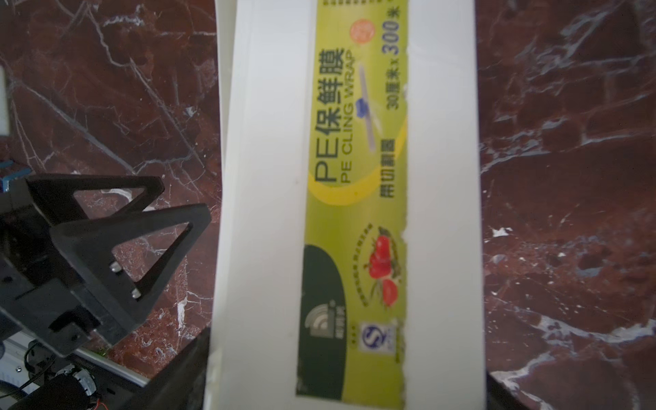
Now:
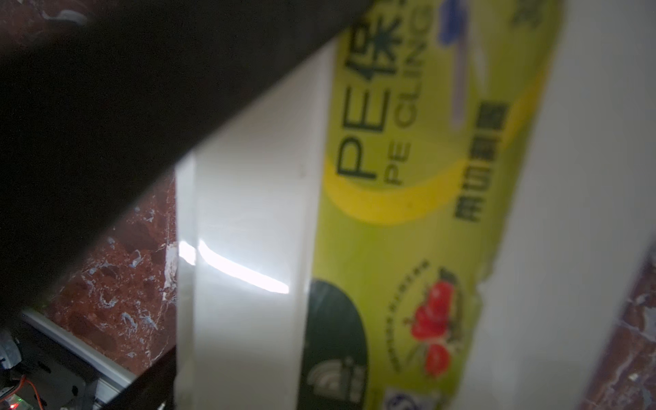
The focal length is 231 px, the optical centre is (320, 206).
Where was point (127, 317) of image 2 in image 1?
[159, 350]
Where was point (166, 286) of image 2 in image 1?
[179, 327]
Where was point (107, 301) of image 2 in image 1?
[146, 342]
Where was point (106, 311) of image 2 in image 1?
[146, 348]
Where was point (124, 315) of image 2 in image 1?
[157, 349]
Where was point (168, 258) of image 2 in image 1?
[179, 310]
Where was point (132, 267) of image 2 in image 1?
[159, 318]
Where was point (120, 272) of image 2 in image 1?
[152, 323]
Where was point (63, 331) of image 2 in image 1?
[120, 366]
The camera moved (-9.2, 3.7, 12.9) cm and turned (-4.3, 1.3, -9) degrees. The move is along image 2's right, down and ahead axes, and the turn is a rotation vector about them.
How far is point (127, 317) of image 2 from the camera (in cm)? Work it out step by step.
Same point in image 1: (159, 350)
Lens distortion: small, but non-square pixels can throw off triangulation
Estimated depth: about 18.8 cm
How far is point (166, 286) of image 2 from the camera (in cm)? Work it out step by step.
Same point in image 1: (179, 327)
Lens distortion: small, but non-square pixels can throw off triangulation
Estimated depth: about 17.3 cm
